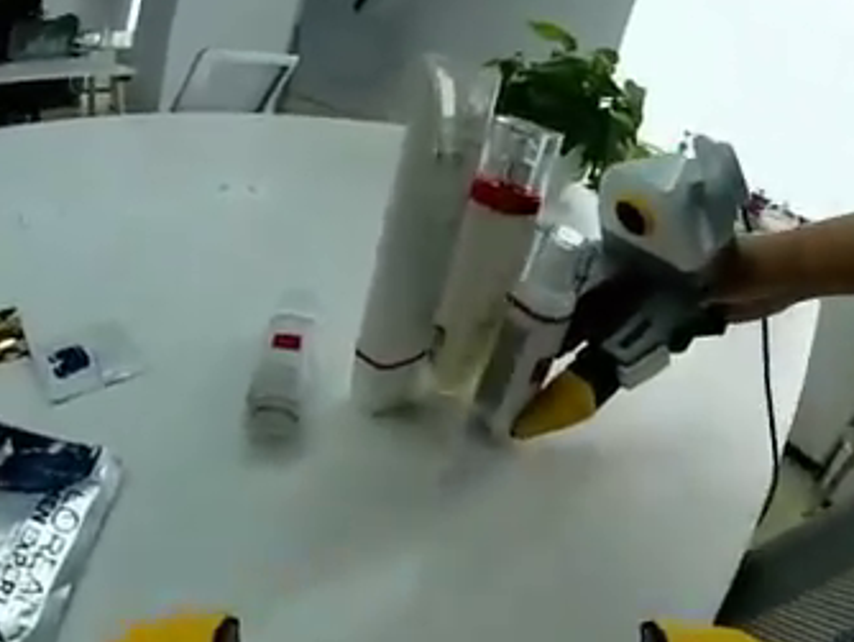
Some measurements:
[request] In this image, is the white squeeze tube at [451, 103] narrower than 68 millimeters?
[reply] Yes.
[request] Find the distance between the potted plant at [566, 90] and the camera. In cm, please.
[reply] Around 85.4 centimeters.
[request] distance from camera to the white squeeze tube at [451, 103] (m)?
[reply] Approximately 0.214 meters.
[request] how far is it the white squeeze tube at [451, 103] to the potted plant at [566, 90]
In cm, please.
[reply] Somewhere around 78.8 centimeters.
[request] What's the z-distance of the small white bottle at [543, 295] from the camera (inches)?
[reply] Close to 10.2 inches.
